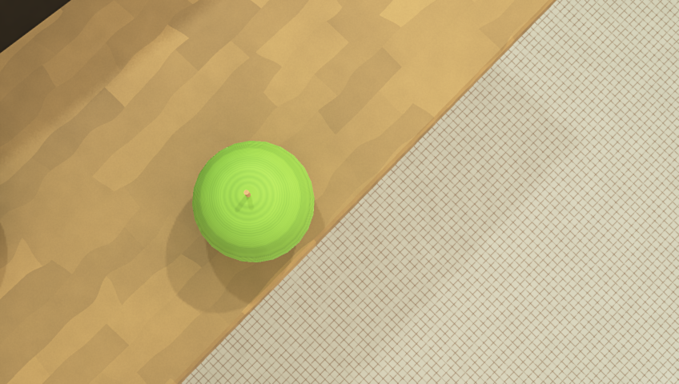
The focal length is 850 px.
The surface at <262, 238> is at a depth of 434 mm.
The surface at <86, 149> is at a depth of 493 mm.
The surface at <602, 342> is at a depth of 1381 mm.
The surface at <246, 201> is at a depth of 429 mm.
